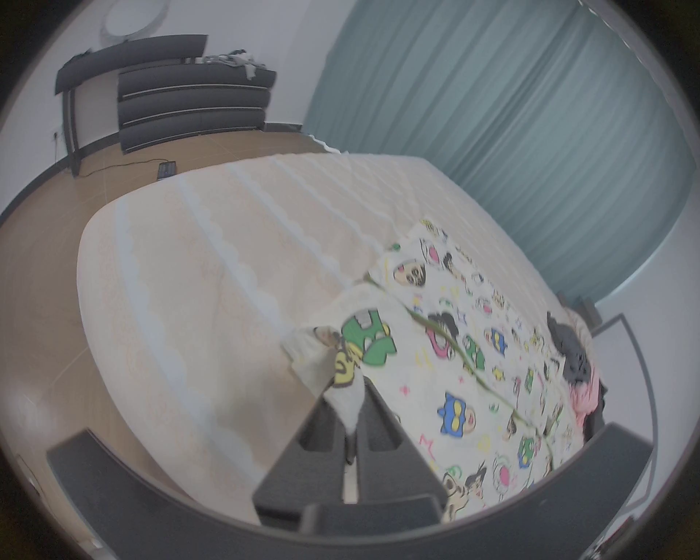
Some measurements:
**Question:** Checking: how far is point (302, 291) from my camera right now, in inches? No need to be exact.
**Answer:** 6 inches.

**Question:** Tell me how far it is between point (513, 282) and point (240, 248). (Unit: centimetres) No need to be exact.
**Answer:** 66 centimetres.

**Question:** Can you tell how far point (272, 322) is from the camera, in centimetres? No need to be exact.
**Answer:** 13 centimetres.

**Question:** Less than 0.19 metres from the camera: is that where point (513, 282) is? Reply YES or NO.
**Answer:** NO.

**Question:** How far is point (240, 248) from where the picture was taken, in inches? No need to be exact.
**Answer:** 6 inches.

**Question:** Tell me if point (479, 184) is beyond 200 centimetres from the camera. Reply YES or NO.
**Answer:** NO.

